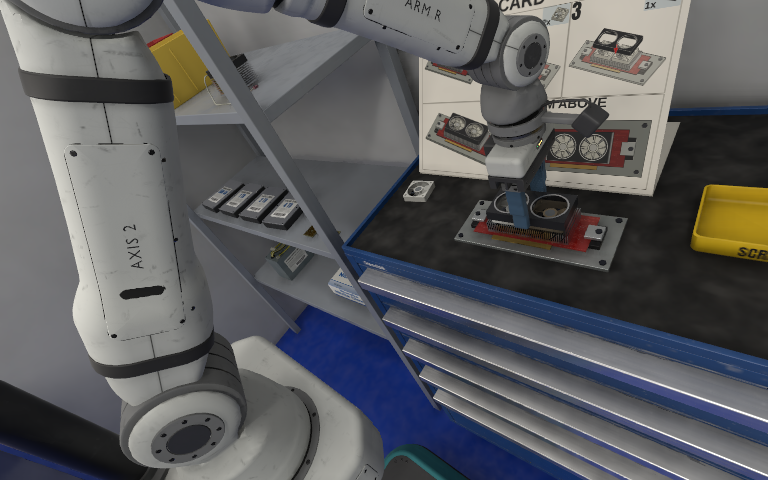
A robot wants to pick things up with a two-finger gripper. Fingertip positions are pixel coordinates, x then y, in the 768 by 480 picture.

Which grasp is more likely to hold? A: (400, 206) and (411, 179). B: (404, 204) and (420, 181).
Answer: B

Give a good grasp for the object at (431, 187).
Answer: [[417, 207], [429, 179]]

